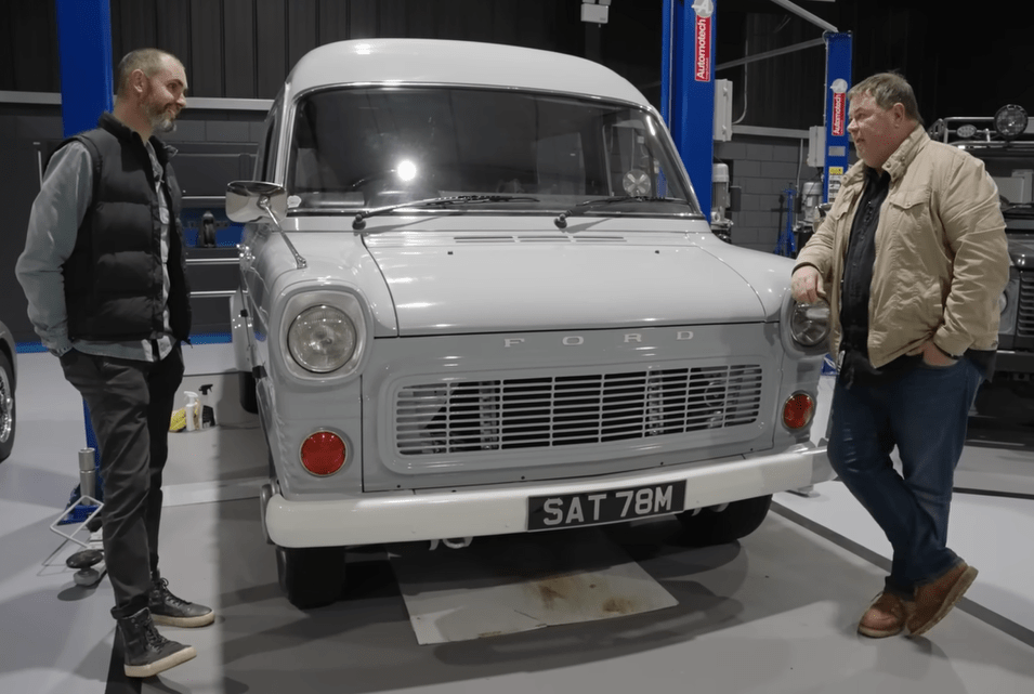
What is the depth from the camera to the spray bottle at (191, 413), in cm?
555.9
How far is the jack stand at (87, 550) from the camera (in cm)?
335.7
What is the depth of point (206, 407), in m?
5.738
